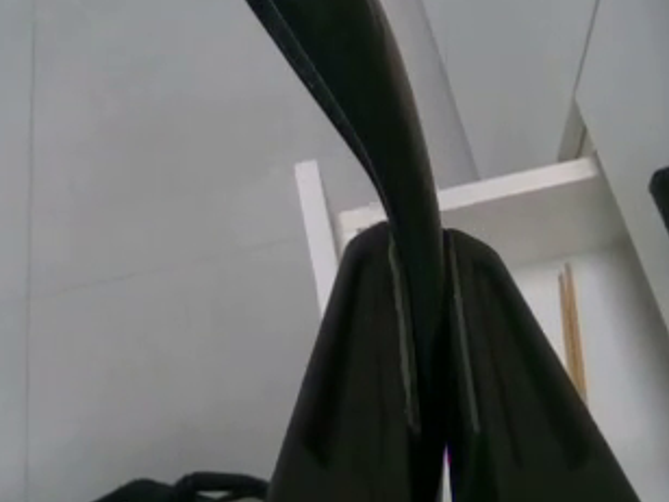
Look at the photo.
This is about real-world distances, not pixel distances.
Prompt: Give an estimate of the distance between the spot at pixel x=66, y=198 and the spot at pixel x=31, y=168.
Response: 0.10 meters

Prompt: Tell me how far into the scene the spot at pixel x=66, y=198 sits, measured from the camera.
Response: 1.25 meters

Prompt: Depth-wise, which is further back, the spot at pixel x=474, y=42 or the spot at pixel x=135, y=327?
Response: the spot at pixel x=135, y=327

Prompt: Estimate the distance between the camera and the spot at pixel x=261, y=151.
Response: 1.21 meters

